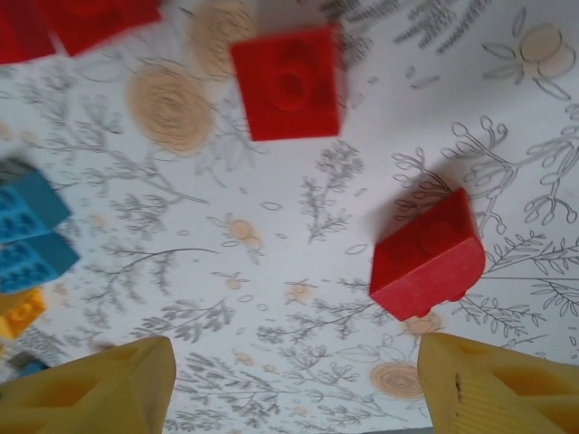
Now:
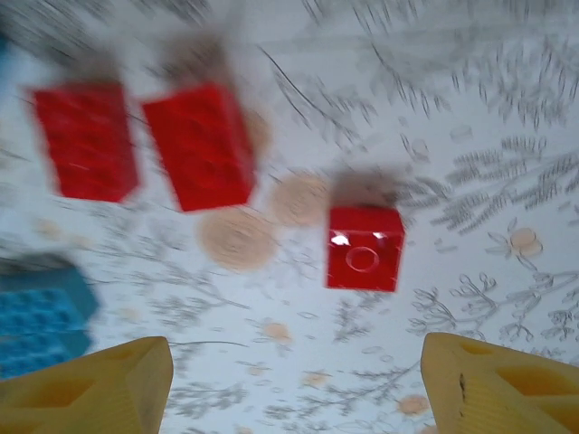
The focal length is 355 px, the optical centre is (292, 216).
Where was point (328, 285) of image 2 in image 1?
[254, 138]
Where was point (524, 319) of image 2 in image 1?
[560, 188]
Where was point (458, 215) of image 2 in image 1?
[431, 21]
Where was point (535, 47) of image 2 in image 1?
out of view
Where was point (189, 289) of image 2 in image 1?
[142, 184]
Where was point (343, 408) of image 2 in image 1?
[340, 329]
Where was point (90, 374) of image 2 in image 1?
on the gripper
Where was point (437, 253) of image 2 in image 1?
[413, 92]
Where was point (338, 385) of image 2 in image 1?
[328, 300]
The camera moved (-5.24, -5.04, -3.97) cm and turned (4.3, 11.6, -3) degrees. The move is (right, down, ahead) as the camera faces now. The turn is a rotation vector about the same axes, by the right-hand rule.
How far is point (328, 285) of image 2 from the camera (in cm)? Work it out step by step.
Same point in image 1: (254, 138)
Lens distortion: small
Without the rotation = (254, 138) rotated by (-4.3, -11.6, 3) degrees = (183, 159)
Shift in x = 183 - 328 = -145 px
Pixels from centre = 183 - 292 = -109 px
Depth = (focal length * move right - pixels from centre * move ahead) / shift = (355 * (-5.24) - (-109) * (-3.97)) / (-145) = (-1860.2 - 432.73) / (-145) = -2292.93 / (-145) = 15.8 cm
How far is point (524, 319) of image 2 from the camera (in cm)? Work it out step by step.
Same point in image 1: (560, 188)
Lens distortion: small
Without the rotation = (560, 188) rotated by (-4.3, -11.6, 3) degrees = (461, 227)
Shift in y = 227 - 319 = -92 px
Pixels from centre = 227 - 216 = 11 px
Depth = (focal length * move down - pixels from centre * move ahead) / shift = (355 * (-5.04) - 11 * (-3.97)) / (-92) = (-1789.2 - (-43.67)) / (-92) = -1745.53 / (-92) = 19.0 cm
